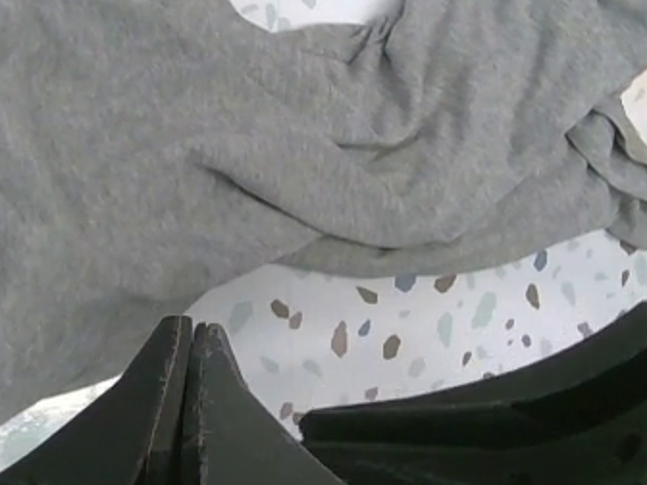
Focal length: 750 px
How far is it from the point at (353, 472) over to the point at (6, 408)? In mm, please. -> 168
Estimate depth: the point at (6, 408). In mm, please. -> 324
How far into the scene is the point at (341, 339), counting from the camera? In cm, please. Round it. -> 45
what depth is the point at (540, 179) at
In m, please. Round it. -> 0.53
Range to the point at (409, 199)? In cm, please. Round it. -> 44
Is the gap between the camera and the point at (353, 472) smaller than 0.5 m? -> Yes
